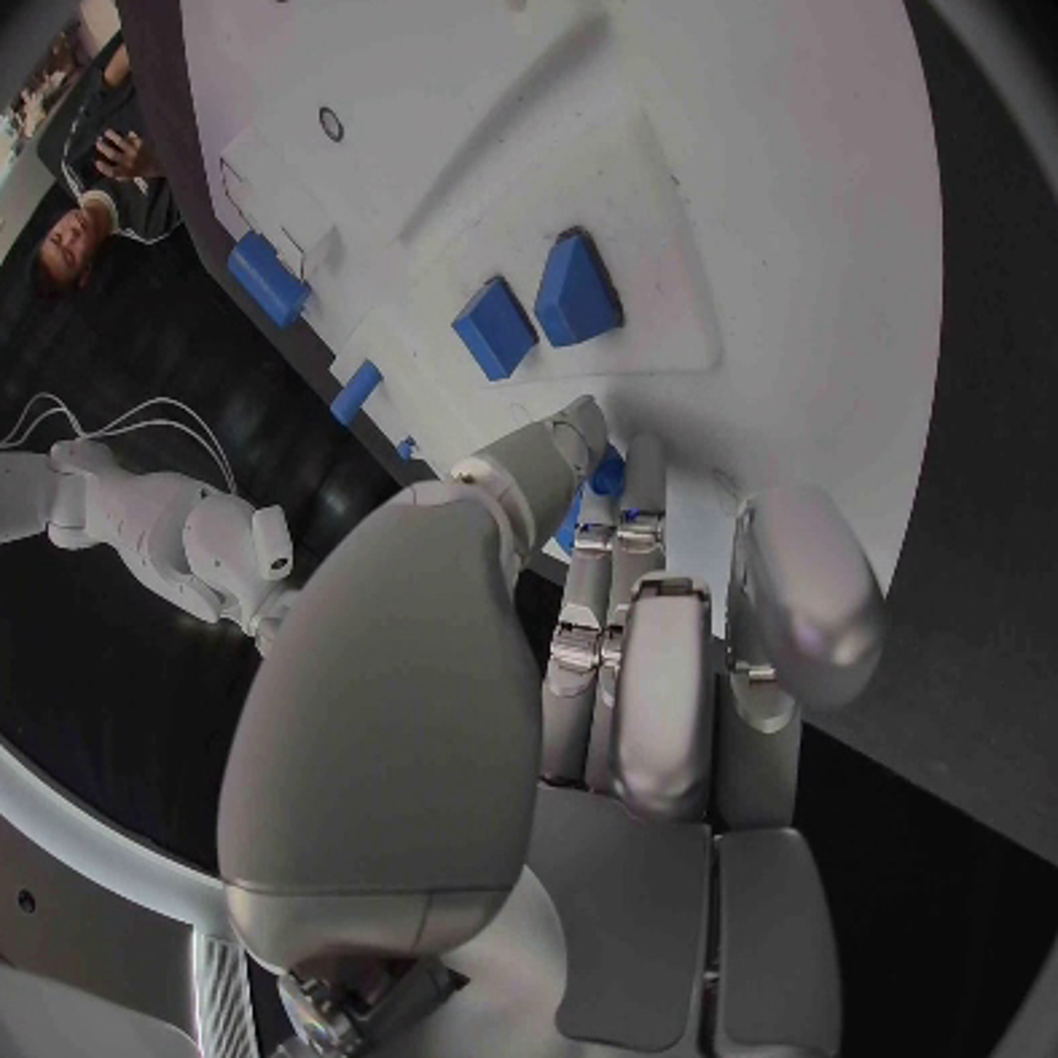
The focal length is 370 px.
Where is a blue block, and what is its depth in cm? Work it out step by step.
Location: (495, 328)
Edge pixels: (473, 296), (520, 364)
Size in the image = sqrt((520 - 473)**2 + (364 - 296)**2) = 83 px
True size ~ 2.3 cm
Distance from the camera = focal length * true size / size in the image = 370 * 2.3 / 83 = 10.3 cm
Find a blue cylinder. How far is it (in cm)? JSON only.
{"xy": [363, 382], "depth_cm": 21.0}
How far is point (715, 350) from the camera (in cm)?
7.8
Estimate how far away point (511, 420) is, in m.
0.18
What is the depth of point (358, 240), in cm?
13.9
